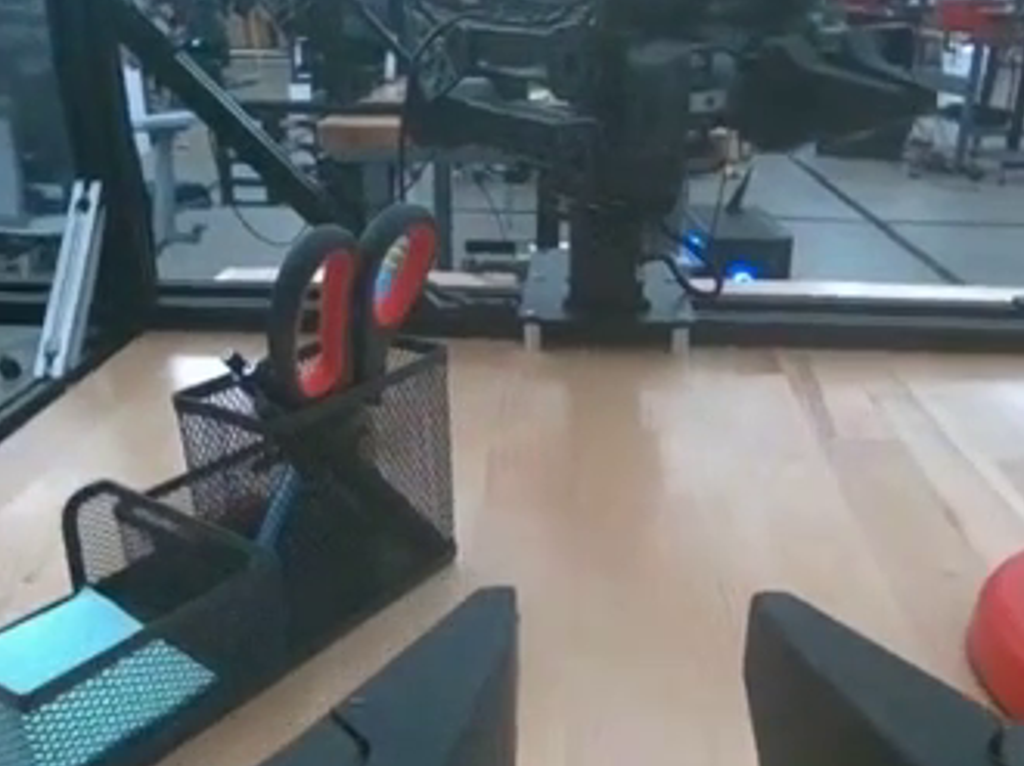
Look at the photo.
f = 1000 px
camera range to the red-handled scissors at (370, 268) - 34.8 centimetres
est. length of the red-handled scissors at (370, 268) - 7.7 centimetres
